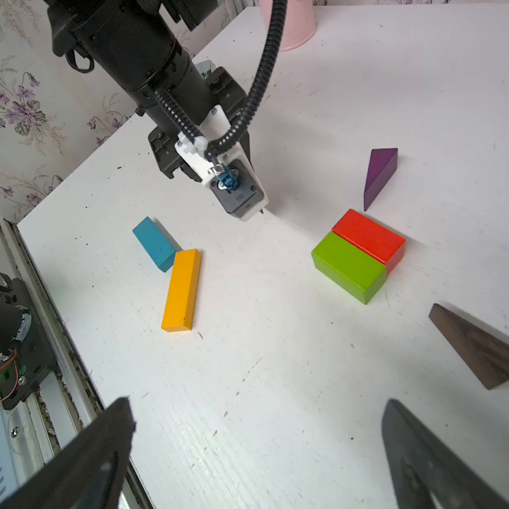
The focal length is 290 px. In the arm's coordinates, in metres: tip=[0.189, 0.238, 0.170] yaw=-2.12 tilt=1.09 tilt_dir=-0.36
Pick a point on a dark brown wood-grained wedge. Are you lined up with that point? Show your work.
Dark brown wood-grained wedge: pixel (478, 347)
Going straight down, the gripper lands at: (322, 442)
Gap right in the picture ≈ 0.116 m
Gap up in the picture ≈ 0.050 m
Picture right, in the arm's axes = (cos(yaw), sin(yaw)) = (cos(-2.12), sin(-2.12)) = (-0.522, -0.853)
Picture up, in the arm's axes = (-sin(yaw), cos(yaw)) = (0.853, -0.522)
Move = gap right × picture right + gap up × picture up = 0.116 × (-0.522, -0.853) + 0.050 × (0.853, -0.522) = (-0.018, -0.125) m
Target = tip + move = (0.189, 0.238) + (-0.018, -0.125) = (0.171, 0.113) m
Distance to move = √((-0.018)² + (-0.125)²) = 0.126 m
Lined up (within 0.02 m)? 0.126 ≥ 0.02, so no
